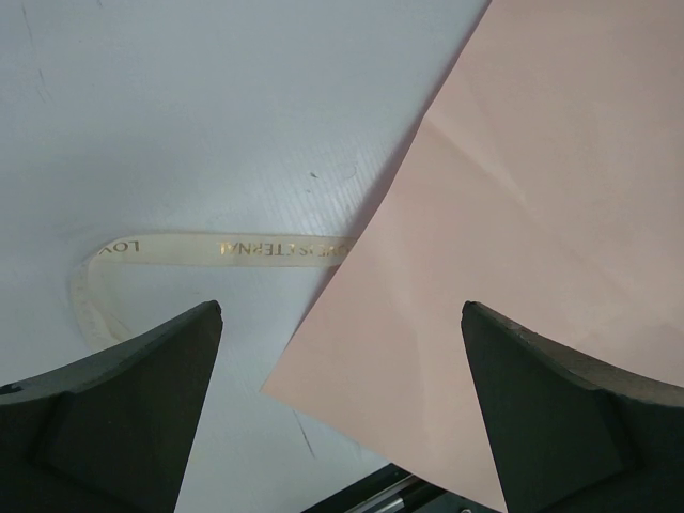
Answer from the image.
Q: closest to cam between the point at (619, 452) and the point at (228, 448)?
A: The closer one is the point at (619, 452).
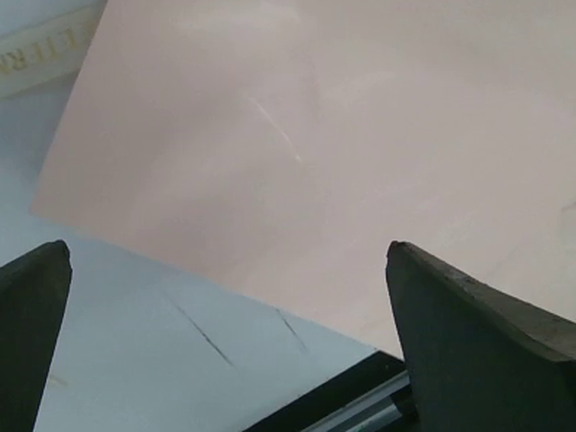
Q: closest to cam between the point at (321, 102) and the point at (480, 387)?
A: The closer one is the point at (480, 387).
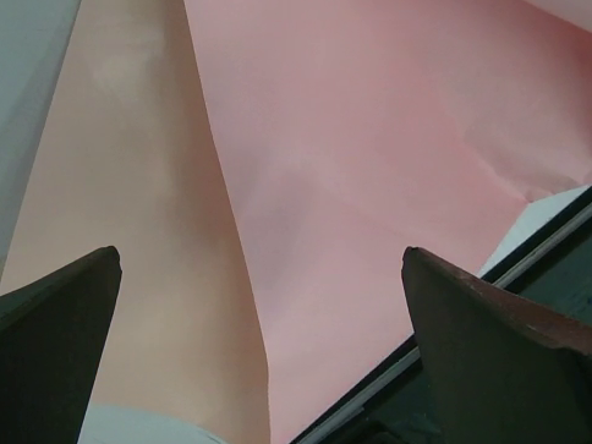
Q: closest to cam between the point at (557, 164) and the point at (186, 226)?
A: The closer one is the point at (186, 226).
